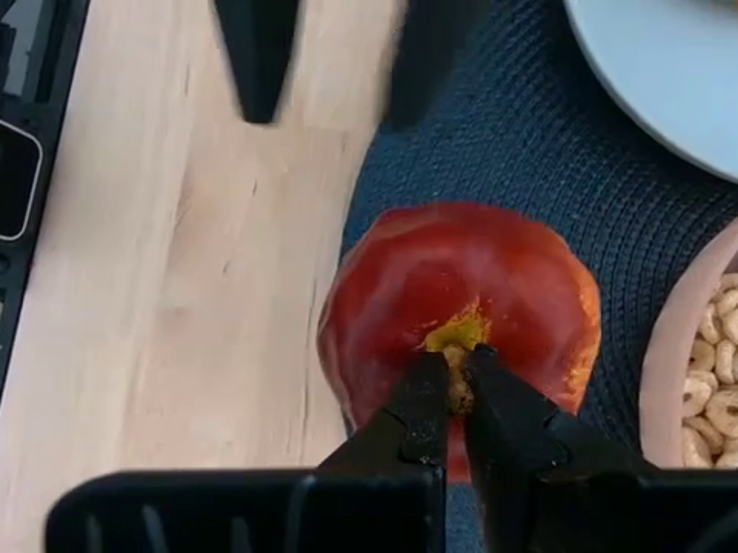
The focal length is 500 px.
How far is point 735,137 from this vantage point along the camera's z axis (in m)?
0.18

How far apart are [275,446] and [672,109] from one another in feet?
0.67

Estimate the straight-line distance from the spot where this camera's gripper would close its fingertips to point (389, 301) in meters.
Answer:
0.02

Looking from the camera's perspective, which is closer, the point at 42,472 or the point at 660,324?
the point at 660,324

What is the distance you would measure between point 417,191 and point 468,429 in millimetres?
126

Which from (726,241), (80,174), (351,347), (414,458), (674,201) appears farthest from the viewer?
(80,174)

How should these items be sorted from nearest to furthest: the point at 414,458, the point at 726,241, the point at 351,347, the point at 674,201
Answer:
the point at 414,458 → the point at 351,347 → the point at 726,241 → the point at 674,201

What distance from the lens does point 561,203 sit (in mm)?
196

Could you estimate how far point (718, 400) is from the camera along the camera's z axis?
5.76 inches

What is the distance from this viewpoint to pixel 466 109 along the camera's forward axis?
0.668 ft

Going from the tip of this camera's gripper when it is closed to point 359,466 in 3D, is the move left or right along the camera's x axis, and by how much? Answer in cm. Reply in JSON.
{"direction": "left", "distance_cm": 2.1}

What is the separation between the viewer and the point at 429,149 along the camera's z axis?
20.3 cm

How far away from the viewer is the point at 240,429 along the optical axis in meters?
0.20

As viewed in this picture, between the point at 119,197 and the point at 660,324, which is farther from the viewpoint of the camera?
the point at 119,197

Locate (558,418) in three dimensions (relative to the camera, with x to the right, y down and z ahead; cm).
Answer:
(2.7, 2.1, 6.9)

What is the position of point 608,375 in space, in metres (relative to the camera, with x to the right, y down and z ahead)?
(0.094, 0.039, 0.186)

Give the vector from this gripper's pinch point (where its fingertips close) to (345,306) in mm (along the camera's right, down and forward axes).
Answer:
(-26, -12, 7)

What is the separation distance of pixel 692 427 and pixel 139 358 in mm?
204

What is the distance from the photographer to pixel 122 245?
21.3cm

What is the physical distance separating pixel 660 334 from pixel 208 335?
0.17 metres

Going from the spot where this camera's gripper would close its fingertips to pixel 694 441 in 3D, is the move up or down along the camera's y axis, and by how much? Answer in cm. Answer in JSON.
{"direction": "down", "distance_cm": 3.3}

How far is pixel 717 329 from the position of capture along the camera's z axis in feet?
0.50

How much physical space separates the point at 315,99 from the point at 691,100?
15.3cm

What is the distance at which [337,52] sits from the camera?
21.4cm

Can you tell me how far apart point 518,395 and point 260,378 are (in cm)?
14.3

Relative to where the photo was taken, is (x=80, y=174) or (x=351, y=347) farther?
(x=80, y=174)

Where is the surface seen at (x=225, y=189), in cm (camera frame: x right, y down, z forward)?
(-5.9, -3.6, 21.2)
